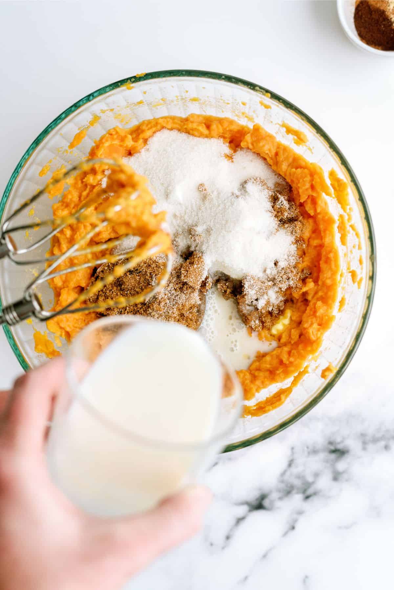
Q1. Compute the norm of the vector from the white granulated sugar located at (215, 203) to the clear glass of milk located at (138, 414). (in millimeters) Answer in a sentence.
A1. distance from the white granulated sugar located at (215, 203) to the clear glass of milk located at (138, 414) is roughly 185 mm

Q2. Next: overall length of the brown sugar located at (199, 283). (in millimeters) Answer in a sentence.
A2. The maximum extent of the brown sugar located at (199, 283) is roughly 140 mm.

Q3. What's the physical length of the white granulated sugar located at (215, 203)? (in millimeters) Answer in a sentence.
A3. Along its longest axis, the white granulated sugar located at (215, 203) measures 117 mm.

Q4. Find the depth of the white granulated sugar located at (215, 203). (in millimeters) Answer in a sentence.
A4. The depth of the white granulated sugar located at (215, 203) is 488 mm.

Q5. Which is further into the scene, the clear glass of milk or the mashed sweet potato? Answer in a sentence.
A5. Between the clear glass of milk and the mashed sweet potato, the greater distance from the camera belongs to the mashed sweet potato.

